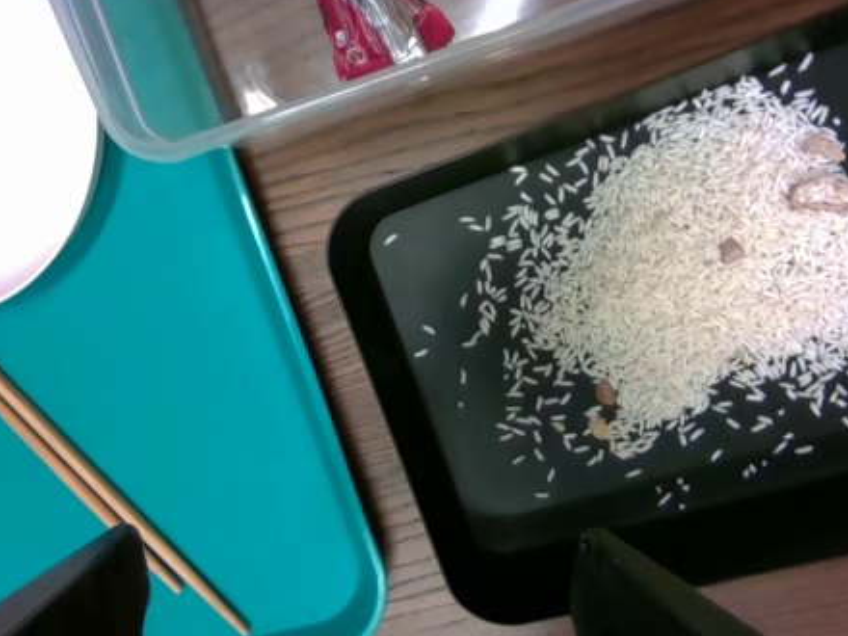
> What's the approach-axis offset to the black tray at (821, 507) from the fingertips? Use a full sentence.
In the gripper's forward direction, the gap from the tips to the black tray at (821, 507) measures 13.5 cm.
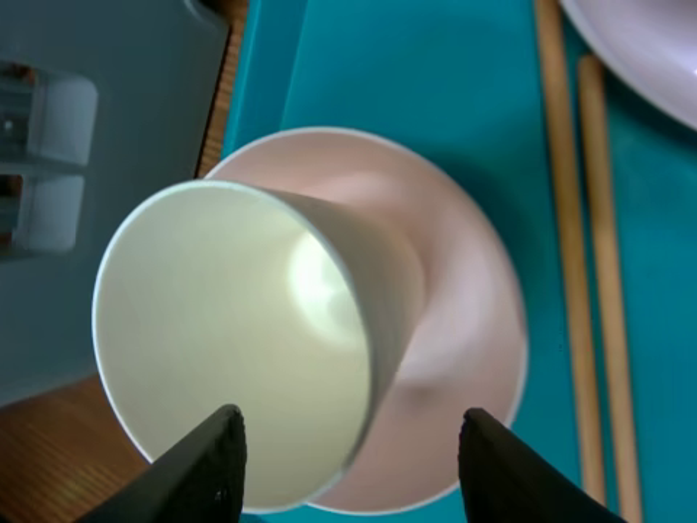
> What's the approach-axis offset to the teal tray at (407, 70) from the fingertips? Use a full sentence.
In the gripper's forward direction, the gap from the tips to the teal tray at (407, 70) measures 10.9 cm.
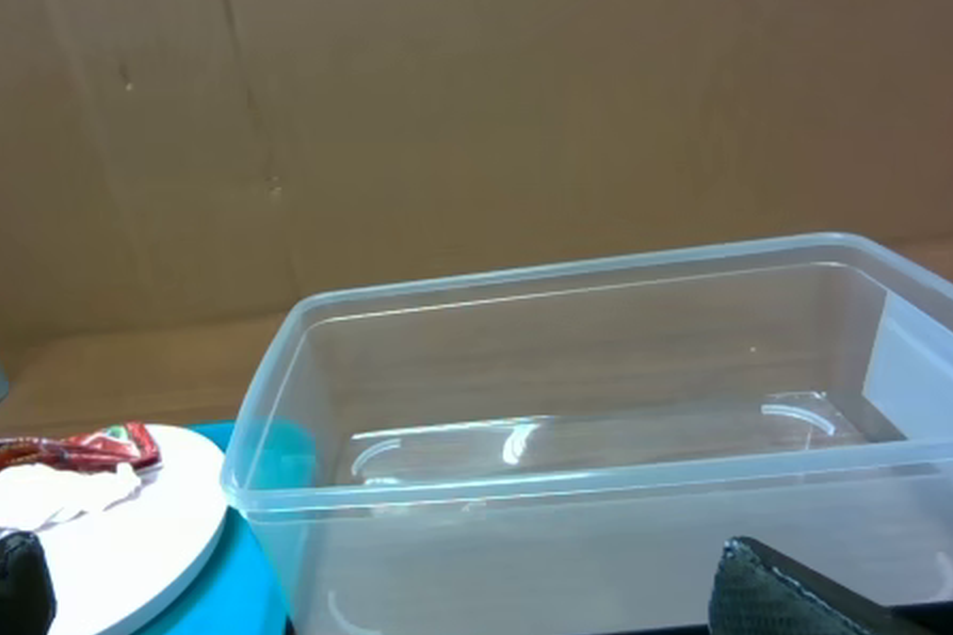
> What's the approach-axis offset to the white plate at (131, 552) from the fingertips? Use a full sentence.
In the gripper's forward direction, the gap from the tips to the white plate at (131, 552) measures 21.3 cm.
